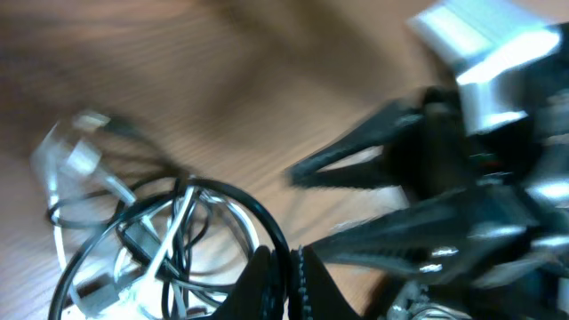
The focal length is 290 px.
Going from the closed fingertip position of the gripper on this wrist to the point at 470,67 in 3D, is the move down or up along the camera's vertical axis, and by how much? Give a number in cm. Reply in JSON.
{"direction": "up", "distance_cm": 6.3}

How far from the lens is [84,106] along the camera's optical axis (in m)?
0.200

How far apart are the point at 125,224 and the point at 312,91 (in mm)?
230

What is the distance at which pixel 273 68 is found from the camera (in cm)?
30.1

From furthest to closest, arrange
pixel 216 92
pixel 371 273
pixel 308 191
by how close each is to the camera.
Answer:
1. pixel 371 273
2. pixel 308 191
3. pixel 216 92

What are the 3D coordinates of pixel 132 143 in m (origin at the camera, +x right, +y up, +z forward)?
(-0.117, 0.013, 0.217)

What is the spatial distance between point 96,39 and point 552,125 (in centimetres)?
26.6

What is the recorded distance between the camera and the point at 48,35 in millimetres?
190

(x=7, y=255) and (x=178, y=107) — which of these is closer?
(x=7, y=255)

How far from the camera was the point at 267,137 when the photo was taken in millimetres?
291

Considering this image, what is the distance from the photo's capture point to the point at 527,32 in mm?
81

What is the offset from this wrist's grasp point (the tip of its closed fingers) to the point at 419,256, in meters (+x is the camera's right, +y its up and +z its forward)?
(0.064, -0.012, 0.042)

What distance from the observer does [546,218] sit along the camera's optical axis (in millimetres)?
112

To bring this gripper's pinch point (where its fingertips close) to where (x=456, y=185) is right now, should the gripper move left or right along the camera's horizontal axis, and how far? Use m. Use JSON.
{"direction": "right", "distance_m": 0.074}

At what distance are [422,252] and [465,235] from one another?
0.087 ft

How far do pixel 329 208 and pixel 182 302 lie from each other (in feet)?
0.599

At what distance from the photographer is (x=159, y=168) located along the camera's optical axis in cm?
22.8

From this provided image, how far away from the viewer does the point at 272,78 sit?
30.0 cm

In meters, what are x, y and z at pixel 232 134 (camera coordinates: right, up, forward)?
(-0.050, 0.024, 0.268)

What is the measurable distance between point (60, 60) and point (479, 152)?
0.258 metres

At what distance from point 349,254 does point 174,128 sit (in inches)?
6.84

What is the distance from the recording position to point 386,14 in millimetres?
437

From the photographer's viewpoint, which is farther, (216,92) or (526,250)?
(216,92)

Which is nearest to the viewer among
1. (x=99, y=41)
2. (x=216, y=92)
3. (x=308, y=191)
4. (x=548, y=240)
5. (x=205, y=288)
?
(x=548, y=240)

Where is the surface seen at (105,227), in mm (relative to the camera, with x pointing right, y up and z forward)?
(-128, -47, 203)

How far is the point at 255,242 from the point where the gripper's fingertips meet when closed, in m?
0.186

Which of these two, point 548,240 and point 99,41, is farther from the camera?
point 99,41
